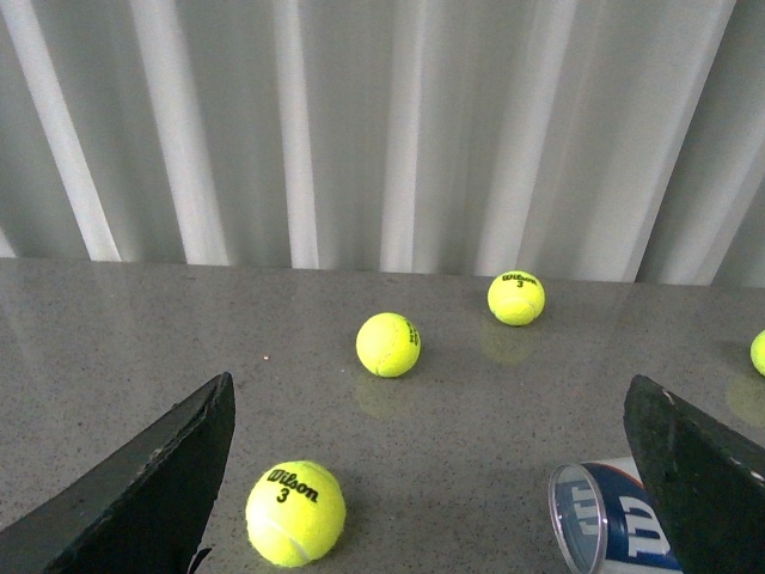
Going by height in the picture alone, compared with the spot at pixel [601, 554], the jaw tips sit higher.
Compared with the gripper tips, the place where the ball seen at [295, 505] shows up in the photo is lower.
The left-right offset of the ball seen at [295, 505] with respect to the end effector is 6.4 cm to the left.
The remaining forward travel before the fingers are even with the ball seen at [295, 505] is 11.9 cm.
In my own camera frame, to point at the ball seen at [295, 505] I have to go down.
